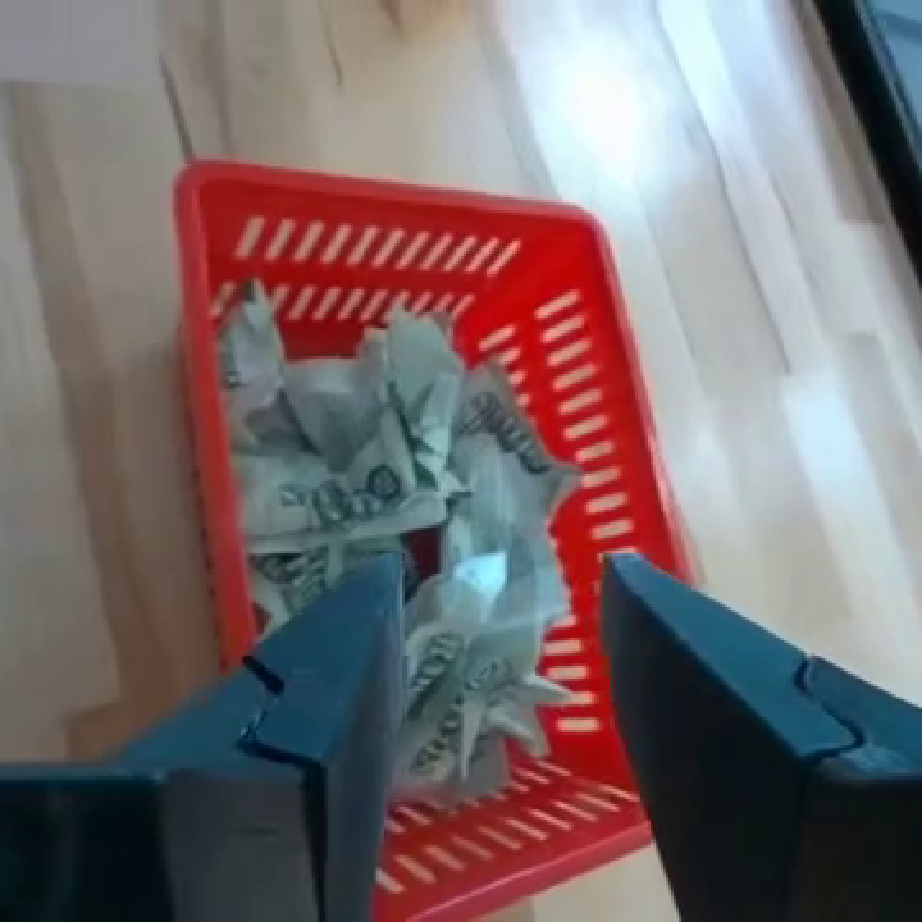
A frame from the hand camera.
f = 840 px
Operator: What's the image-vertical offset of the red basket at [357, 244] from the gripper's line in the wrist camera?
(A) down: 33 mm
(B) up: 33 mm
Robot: B
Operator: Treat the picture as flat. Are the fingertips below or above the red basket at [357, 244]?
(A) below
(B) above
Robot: A
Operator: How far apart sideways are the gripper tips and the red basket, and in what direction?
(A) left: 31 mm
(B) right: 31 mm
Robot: A
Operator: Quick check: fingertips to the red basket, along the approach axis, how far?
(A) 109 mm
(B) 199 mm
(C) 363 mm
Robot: A
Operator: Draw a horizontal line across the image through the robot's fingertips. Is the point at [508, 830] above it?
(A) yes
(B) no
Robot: B
